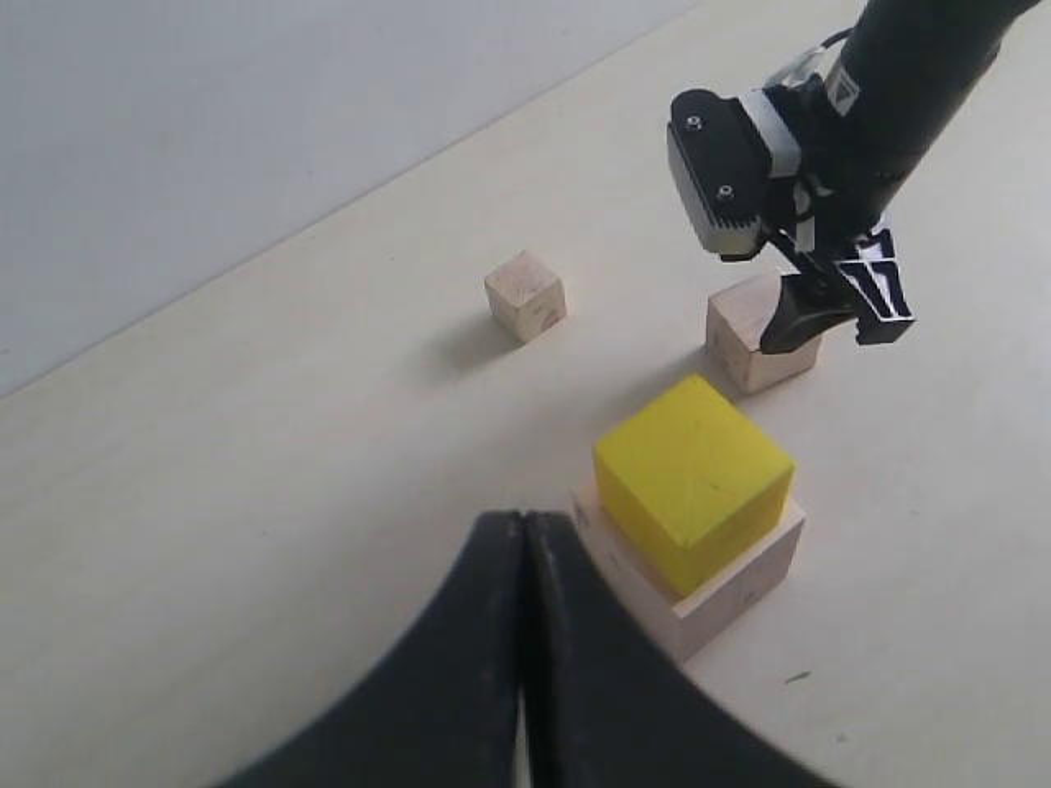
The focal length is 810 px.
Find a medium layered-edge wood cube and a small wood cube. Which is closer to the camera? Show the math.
Medium layered-edge wood cube: pixel (743, 334), depth: about 48.1 cm
Small wood cube: pixel (526, 294), depth: about 53.4 cm
Depths: 48.1 < 53.4
Closer to the camera: medium layered-edge wood cube
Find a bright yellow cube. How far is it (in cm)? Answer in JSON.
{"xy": [690, 473], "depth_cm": 33.2}
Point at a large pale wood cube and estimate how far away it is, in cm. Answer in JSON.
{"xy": [743, 578], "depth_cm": 38.3}
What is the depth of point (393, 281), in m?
0.616
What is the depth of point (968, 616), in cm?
41.8
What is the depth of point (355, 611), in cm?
46.8
